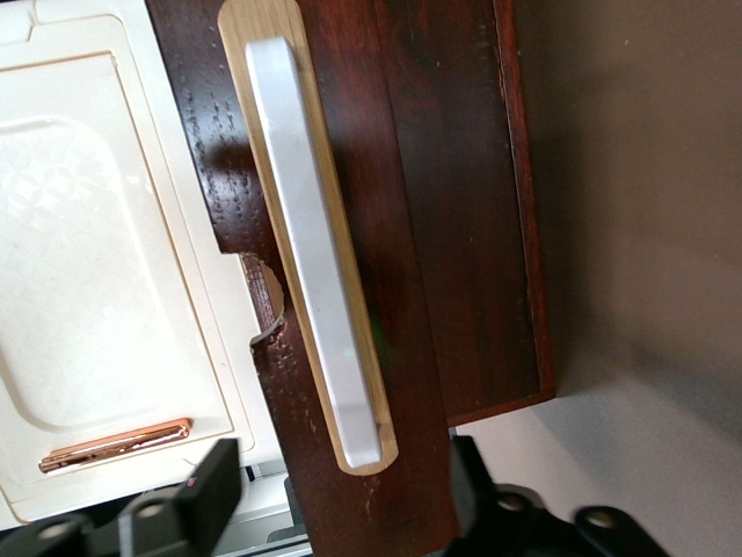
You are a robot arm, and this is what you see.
[request] What lateral offset separates the white handle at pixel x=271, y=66 from the gripper's fingertips, in mm? Digits only. Count right as positive.
[reply] -20
[request] In the image, to point at the white handle, up or down for the end effector?
[reply] up
